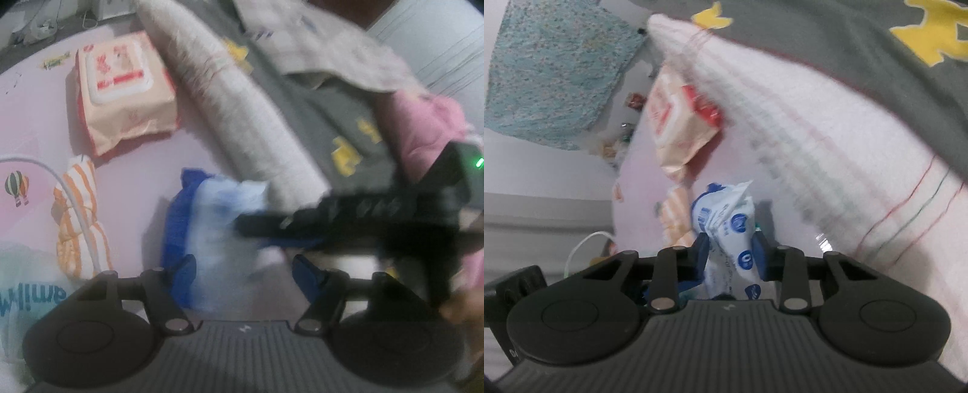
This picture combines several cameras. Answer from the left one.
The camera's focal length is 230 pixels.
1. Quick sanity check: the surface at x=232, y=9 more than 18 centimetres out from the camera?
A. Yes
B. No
A
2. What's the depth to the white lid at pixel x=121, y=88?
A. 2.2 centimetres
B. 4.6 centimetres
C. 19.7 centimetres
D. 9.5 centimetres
C
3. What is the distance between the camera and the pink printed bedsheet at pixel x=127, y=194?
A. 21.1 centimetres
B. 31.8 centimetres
A
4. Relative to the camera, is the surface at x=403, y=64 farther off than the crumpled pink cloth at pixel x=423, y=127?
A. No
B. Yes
B
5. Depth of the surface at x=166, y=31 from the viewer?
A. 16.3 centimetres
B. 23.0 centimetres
B
